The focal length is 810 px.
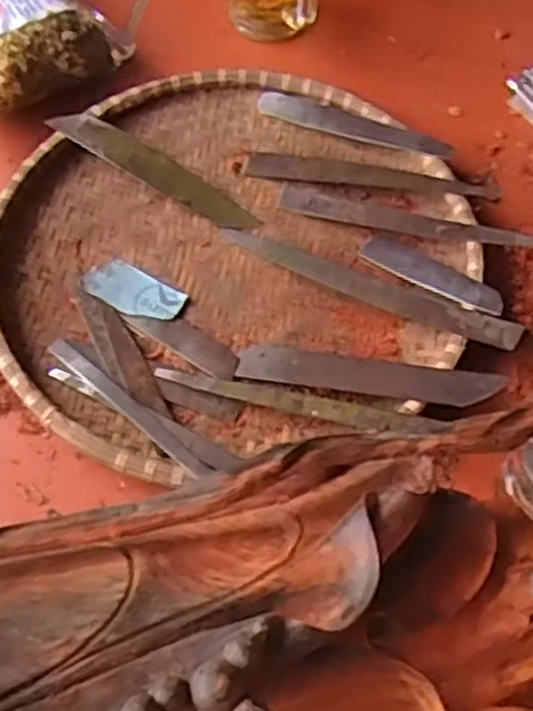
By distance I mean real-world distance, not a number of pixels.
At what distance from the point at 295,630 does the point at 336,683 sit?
26 mm

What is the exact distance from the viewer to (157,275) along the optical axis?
58.3 centimetres

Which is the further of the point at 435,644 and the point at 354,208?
the point at 354,208

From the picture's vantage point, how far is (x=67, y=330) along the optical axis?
1.824ft

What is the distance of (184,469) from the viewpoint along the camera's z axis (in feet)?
1.58

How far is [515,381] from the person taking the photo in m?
0.54

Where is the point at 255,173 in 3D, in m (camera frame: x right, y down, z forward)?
(-0.008, -0.140, 0.621)

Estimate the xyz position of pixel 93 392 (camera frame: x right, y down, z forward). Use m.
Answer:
(-0.113, 0.024, 0.527)

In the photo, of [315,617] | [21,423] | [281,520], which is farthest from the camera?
[21,423]

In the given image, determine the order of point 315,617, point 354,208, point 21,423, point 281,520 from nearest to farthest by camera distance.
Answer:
point 315,617, point 281,520, point 21,423, point 354,208

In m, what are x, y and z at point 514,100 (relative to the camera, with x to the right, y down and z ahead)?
(0.200, -0.205, 0.654)

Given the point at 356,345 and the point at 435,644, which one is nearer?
the point at 435,644

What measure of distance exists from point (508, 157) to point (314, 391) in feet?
0.85

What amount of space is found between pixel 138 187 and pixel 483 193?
25.5 centimetres

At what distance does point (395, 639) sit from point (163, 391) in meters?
0.32

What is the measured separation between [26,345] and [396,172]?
29.5 centimetres

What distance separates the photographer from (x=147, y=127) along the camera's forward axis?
645 mm

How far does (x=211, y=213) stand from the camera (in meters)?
0.60

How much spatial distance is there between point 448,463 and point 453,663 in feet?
0.91

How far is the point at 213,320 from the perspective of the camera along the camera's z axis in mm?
567

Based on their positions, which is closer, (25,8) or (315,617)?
(315,617)

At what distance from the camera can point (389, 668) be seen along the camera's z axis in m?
0.24

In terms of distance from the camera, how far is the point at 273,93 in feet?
2.12
